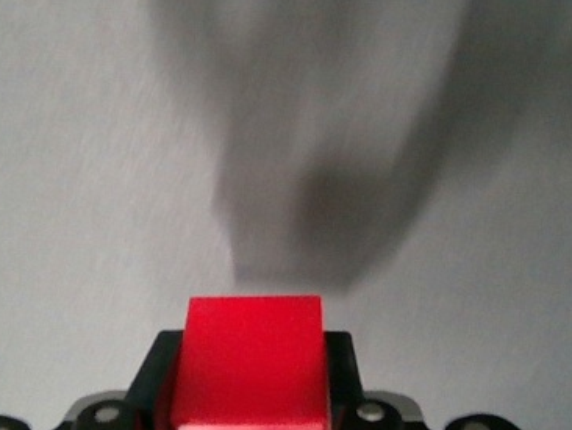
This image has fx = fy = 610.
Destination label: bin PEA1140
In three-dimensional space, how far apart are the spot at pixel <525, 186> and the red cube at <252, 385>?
roughly 9 cm
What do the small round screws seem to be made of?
Shiny metal
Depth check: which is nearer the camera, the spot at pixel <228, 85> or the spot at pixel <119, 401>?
The spot at pixel <119, 401> is nearer the lens.
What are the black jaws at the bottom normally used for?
Gripping and holding objects
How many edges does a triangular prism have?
Nine edges
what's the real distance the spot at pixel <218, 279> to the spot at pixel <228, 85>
My estimate is 7 cm.
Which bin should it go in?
It should go in bin PEA1140.
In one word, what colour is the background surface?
Grey
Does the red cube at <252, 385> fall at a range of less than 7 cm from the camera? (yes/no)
No.
